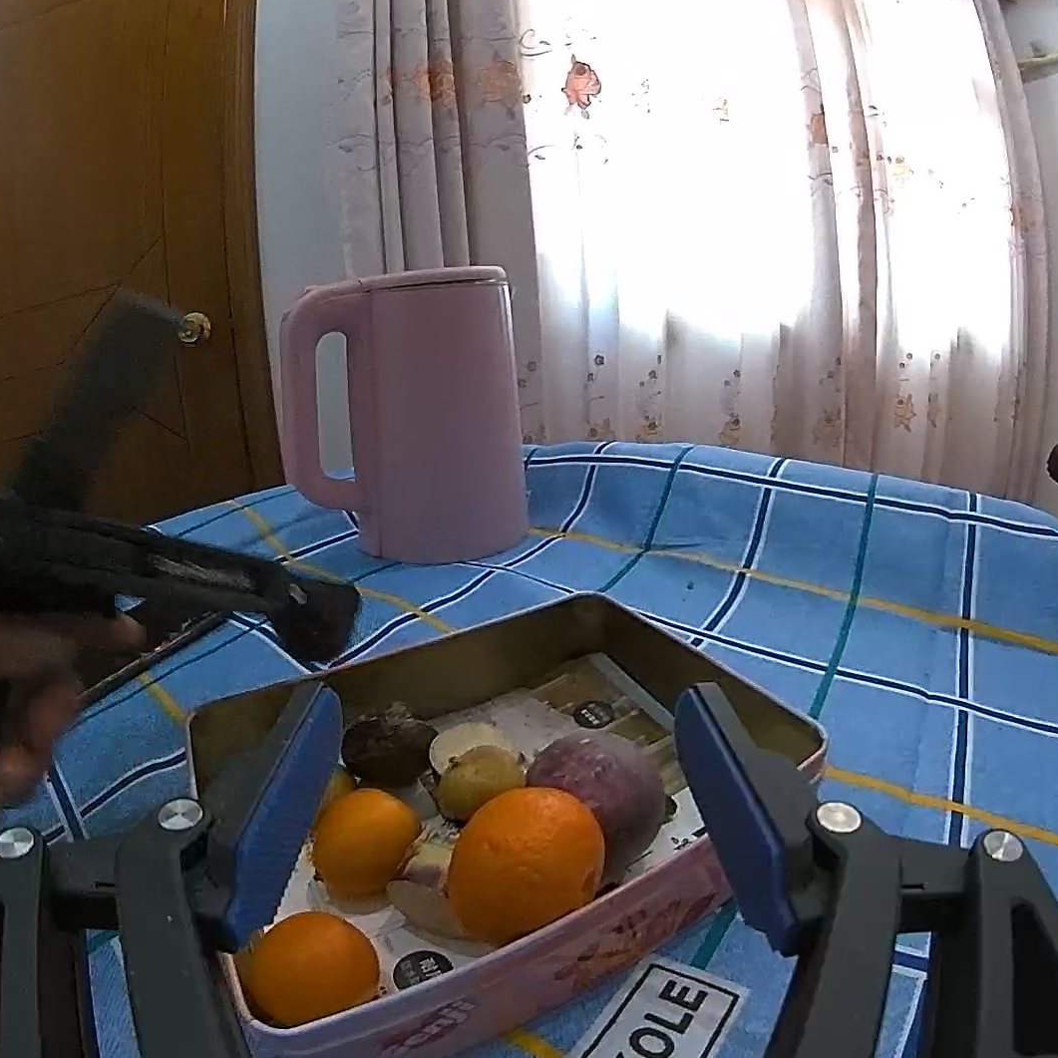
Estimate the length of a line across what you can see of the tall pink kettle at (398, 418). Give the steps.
Physical size ≈ 17.4 cm
Edge pixels: (281, 428), (517, 409)
Apparent size = sqrt((517 - 281)^2 + (428 - 409)^2) = 237 px
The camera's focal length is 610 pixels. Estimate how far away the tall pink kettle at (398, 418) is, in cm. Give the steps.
Distance from the camera = focal length * physical size / apparent size = 610 * 17.4 / 237 = 44.8 cm
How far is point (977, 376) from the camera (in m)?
1.497
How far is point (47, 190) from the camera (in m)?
0.690
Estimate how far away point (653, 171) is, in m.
1.014
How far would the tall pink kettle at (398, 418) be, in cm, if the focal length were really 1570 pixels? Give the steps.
Distance from the camera = focal length * physical size / apparent size = 1570 * 17.4 / 237 = 115.3 cm
